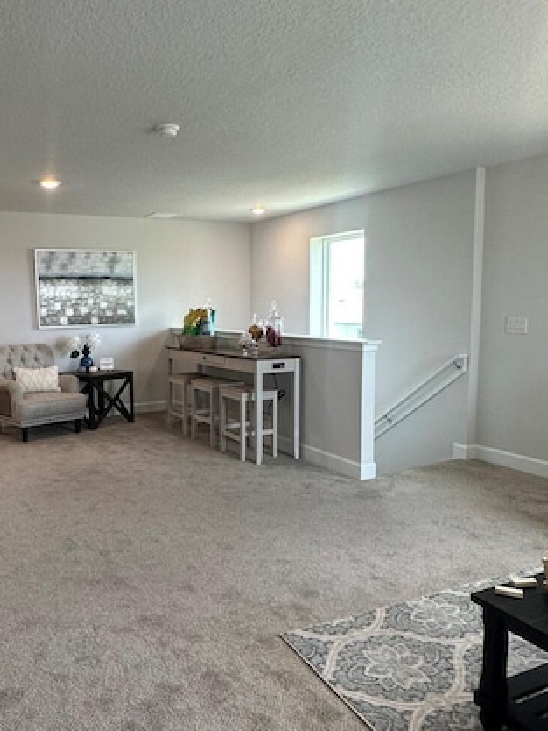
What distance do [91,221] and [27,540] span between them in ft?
14.3

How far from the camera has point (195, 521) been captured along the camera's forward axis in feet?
11.8

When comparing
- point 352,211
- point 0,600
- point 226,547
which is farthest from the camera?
point 352,211

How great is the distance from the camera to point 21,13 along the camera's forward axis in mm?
2045

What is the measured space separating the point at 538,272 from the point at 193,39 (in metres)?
3.35

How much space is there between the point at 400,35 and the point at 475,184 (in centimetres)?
283

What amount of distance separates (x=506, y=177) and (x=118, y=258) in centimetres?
404

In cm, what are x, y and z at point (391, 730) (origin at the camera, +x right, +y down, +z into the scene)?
(34, 111, 190)

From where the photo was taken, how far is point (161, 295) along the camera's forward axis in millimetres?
7229

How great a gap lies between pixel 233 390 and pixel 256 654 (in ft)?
10.4

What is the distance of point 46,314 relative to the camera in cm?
644

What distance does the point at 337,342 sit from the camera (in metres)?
4.74

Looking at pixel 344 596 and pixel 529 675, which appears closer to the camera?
pixel 529 675

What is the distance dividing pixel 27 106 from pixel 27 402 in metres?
3.21

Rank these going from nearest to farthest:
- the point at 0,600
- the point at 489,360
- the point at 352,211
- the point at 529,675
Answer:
the point at 529,675
the point at 0,600
the point at 489,360
the point at 352,211

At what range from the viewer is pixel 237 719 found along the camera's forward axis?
1.90 metres

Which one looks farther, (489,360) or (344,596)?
(489,360)

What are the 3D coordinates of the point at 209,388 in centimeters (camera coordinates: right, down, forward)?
(-64, 21, 557)

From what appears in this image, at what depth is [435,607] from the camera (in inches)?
106

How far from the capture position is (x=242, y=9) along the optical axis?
7.06 ft

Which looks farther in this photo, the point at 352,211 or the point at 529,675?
the point at 352,211

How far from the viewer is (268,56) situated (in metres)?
2.59

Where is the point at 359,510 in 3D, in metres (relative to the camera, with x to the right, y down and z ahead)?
(0.50, 0.91, 3.88)
